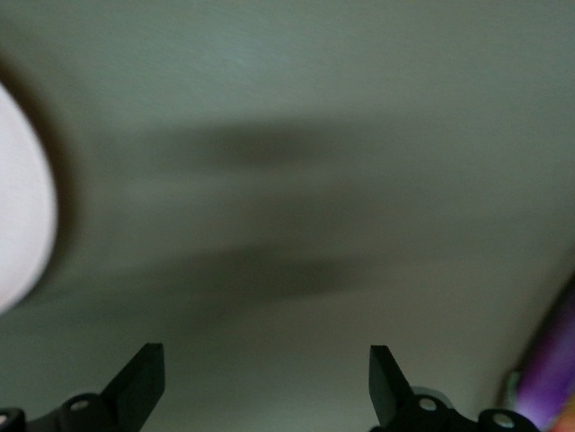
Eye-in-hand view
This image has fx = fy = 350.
Question: Point (x=161, y=147) is how far from the camera? Give it in cm. Roughly is fine.
Answer: 22cm.

Question: please estimate depth for point (x=502, y=212)
Give it in cm. Roughly is fine.
Answer: 26cm.

Question: quick q: point (x=449, y=15) under 40cm from the cam? Answer yes or no.
Answer: Yes.

Question: camera to point (x=226, y=93) distance pls
Give it in cm. Roughly is fine.
Answer: 22cm.

Question: If I'm looking through this camera, how far away is point (x=270, y=258)? Give it in cm. Roughly is fine.
Answer: 26cm.

Question: Quick one: depth of point (x=154, y=252)? Give it in cm. Roughly is fine.
Answer: 24cm.

Question: Find the depth of point (x=37, y=238). Give it in cm. Roughly is fine.
Answer: 22cm.

Question: distance point (x=161, y=147) and point (x=502, y=212)
Give it in cm. Roughly is fine.
Answer: 25cm.

